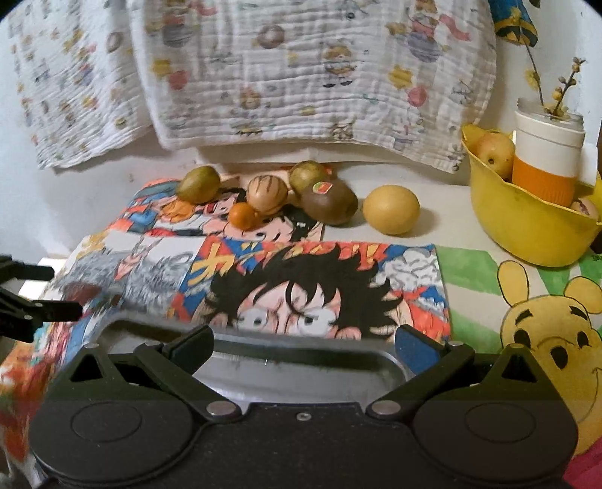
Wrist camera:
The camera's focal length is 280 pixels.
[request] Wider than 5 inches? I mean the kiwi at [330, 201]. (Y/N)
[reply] N.
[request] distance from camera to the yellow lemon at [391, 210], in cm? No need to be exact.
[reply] 28 centimeters.
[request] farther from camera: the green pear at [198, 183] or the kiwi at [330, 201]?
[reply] The green pear.
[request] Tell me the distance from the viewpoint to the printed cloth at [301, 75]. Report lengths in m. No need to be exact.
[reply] 0.30 meters.
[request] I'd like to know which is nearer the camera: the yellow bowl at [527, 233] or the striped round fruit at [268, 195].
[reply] The yellow bowl.
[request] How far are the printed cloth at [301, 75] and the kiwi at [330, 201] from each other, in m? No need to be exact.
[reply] 0.17 meters.
